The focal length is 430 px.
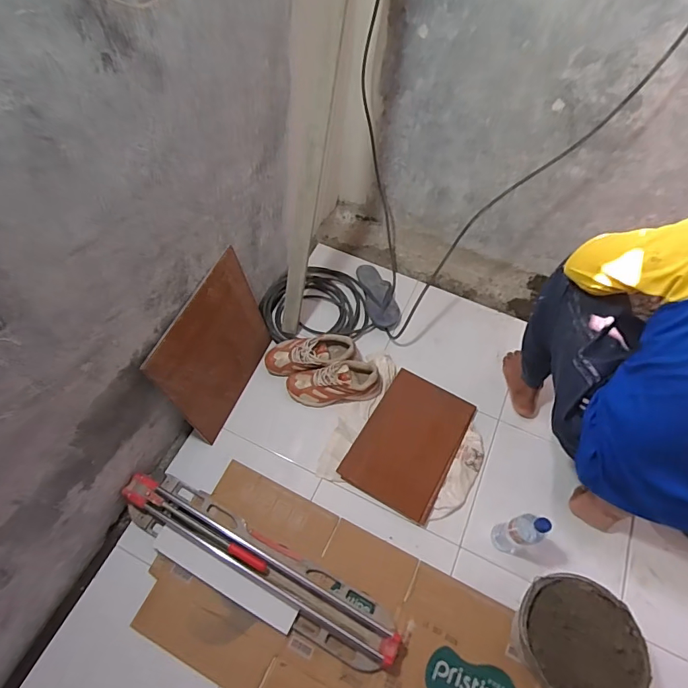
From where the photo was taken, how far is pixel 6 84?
1.598 feet

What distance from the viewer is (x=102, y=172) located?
64.6 centimetres

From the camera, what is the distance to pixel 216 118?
2.871ft

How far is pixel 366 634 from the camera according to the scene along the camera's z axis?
0.975 m

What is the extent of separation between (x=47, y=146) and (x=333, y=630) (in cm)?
109.7

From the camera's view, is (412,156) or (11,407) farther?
(412,156)

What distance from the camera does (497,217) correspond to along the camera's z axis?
1566 millimetres

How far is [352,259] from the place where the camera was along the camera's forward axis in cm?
159.5

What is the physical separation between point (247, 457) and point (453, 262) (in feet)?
3.565

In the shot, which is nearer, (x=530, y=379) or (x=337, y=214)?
(x=530, y=379)

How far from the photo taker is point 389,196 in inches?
66.26

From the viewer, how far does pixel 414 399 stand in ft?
4.167

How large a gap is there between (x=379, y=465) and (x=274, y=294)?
2.152 ft

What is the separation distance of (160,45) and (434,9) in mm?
862

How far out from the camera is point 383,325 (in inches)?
55.97

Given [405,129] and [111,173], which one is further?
[405,129]

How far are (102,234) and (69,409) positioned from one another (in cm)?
32.2

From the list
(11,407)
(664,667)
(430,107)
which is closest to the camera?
(11,407)

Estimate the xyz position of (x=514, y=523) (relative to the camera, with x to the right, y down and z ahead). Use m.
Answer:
(0.403, 0.433, 1.044)

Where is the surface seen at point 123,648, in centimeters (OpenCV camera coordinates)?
(-51.8, 71.5, 92.0)

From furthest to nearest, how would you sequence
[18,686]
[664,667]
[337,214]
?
1. [337,214]
2. [664,667]
3. [18,686]

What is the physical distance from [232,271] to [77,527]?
0.719 meters

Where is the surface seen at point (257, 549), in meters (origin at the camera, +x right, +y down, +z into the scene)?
(-0.221, 0.522, 1.040)
